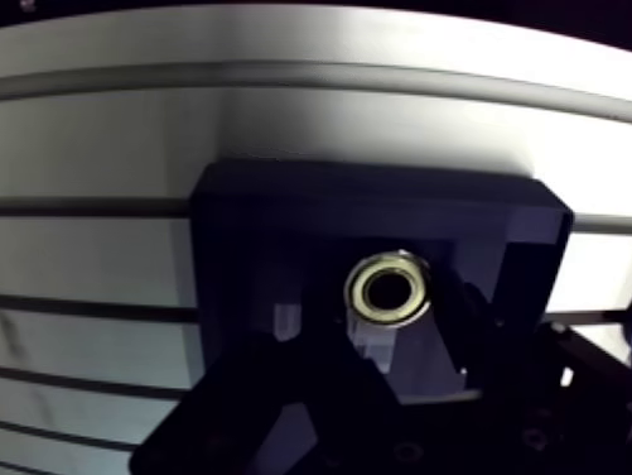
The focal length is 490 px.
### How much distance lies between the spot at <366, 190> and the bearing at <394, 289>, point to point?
Roughly 1.9 in in a straight line.

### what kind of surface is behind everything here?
It's a pale surface with dark parallel grooves or slots running across it.

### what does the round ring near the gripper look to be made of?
shiny metal

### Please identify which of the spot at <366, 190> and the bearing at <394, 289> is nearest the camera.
The spot at <366, 190>, I think.

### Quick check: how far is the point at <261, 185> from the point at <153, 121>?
I'd say 1.9 in.

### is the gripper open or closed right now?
hard to tell, it's too dark

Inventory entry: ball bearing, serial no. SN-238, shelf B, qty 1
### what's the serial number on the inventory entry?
SN-238

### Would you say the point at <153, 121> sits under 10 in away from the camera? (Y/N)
Y

